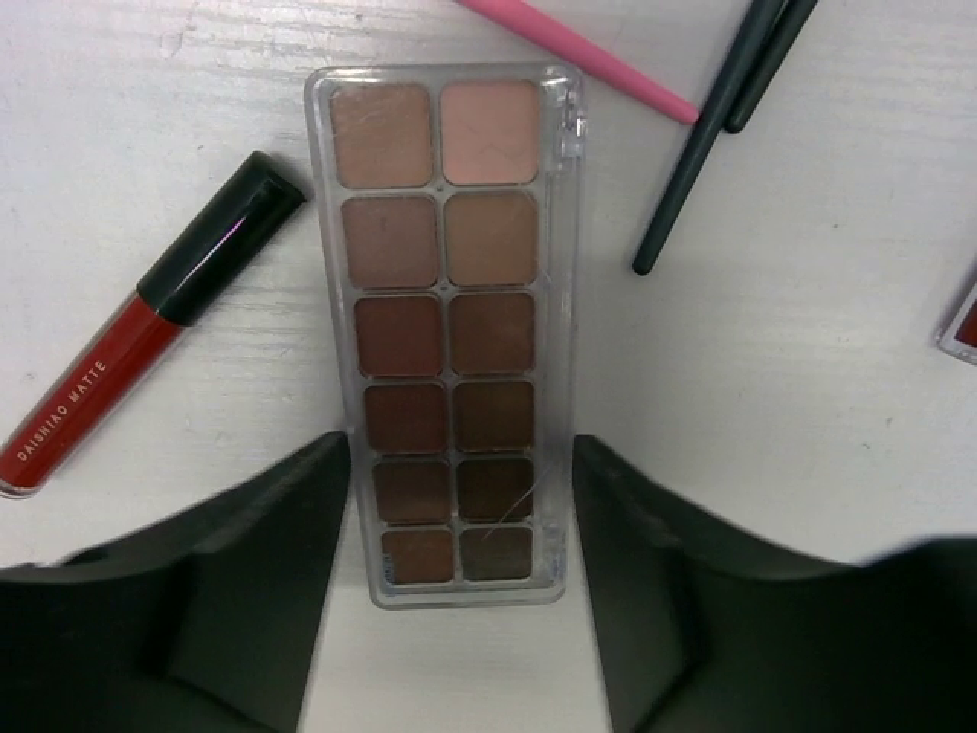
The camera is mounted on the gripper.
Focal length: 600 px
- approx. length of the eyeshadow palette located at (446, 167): 13.0 cm.
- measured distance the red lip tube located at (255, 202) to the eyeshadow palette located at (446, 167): 3.8 cm.
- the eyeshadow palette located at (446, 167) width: 5.3 cm.
